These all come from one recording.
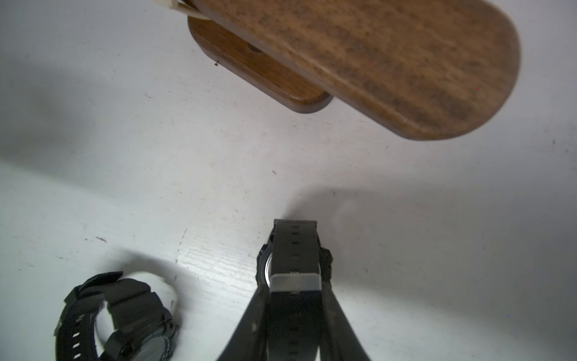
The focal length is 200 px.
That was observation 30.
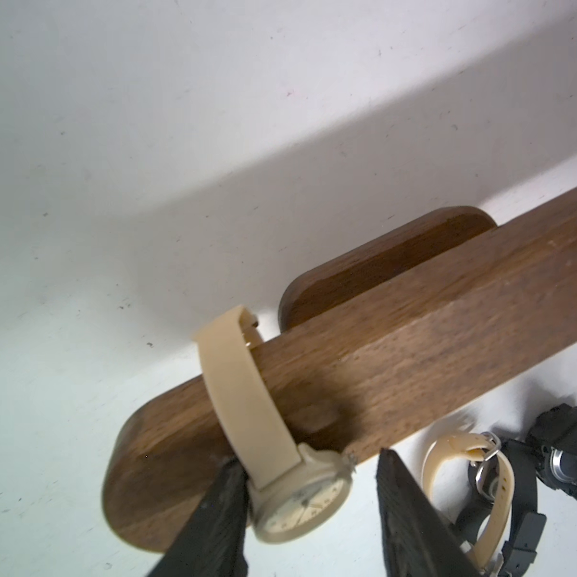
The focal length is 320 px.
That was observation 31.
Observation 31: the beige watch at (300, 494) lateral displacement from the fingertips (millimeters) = left: 4
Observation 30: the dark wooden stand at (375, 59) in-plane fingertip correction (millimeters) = right: 34 and up: 92
